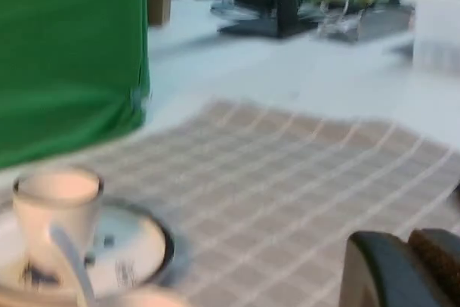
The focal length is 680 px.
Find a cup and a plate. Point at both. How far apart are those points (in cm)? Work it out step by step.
Cup: at (58, 195), depth ≈ 60.1 cm
Plate: at (132, 252), depth ≈ 63.1 cm
Difference in the image plane ≈ 8.6 cm
Depth difference = 63.1 - 60.1 = 3.0 cm
Total distance = √(difference in the image plane² + depth difference²) = √(8.6² + 3.0²) = 9.1 cm
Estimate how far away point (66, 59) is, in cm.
85.4
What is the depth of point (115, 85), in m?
0.931
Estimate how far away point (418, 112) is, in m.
1.075
